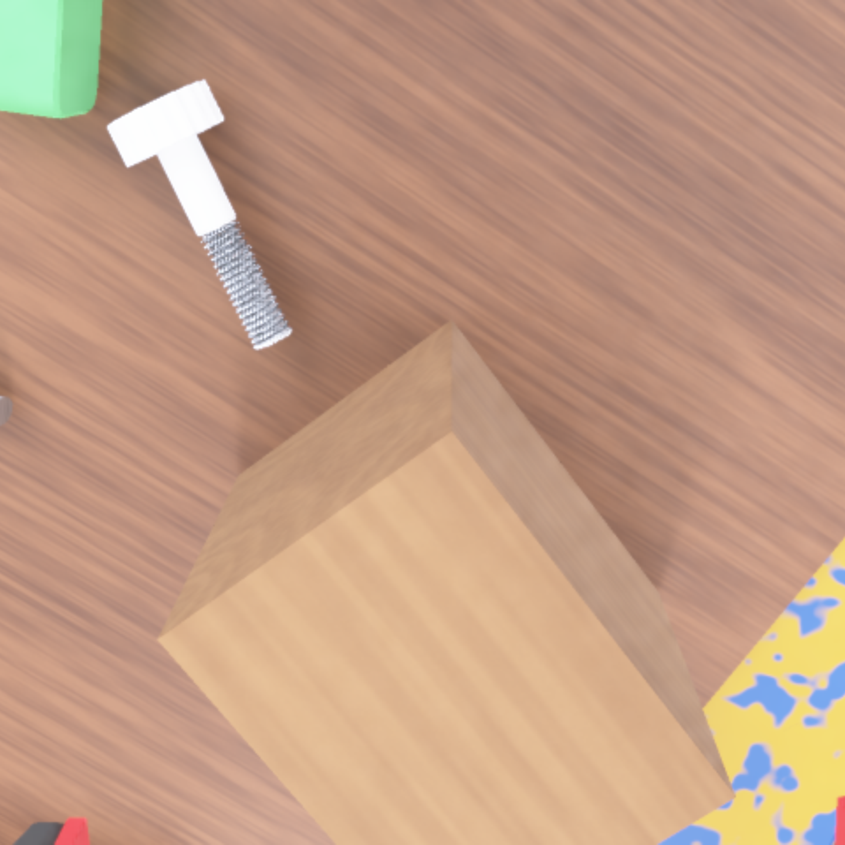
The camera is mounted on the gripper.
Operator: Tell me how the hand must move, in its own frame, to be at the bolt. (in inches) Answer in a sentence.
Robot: It needs 1.7 inches to the left, 2.8 inches up and 3.5 inches forward.
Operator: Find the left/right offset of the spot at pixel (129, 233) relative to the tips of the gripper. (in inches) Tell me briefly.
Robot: Roughly 2.4 inches to the left.
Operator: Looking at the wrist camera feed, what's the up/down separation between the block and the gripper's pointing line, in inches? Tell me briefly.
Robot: Around 0.6 inches up, I think.
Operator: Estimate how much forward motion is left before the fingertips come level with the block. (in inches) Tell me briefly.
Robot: Around 1.2 inches to go.
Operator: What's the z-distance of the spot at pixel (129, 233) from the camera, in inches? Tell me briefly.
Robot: 9.5 inches, roughly.
